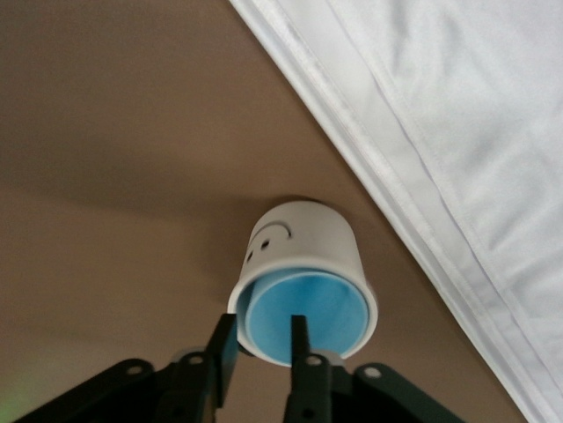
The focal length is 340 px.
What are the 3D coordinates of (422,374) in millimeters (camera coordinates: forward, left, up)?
(351, -144, -165)

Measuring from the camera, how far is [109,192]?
0.27 meters

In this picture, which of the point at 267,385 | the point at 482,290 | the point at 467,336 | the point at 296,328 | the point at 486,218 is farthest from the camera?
the point at 267,385

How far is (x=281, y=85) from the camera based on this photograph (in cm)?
23.3

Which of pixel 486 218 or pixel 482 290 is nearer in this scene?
pixel 486 218

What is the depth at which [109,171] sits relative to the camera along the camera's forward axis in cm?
26.2

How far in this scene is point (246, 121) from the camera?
24.4 centimetres

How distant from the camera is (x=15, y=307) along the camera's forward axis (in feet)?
1.06

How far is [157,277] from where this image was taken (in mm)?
306

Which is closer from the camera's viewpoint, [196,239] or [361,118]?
[361,118]

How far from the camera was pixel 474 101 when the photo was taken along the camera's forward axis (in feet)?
0.77

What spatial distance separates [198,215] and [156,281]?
8.1 centimetres

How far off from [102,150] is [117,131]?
0.065 ft

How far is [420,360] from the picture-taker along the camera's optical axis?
0.34 metres

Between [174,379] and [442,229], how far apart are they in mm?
238

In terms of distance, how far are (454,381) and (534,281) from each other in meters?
0.14

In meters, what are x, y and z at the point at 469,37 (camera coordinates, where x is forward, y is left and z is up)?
(0.217, -0.119, 0.114)
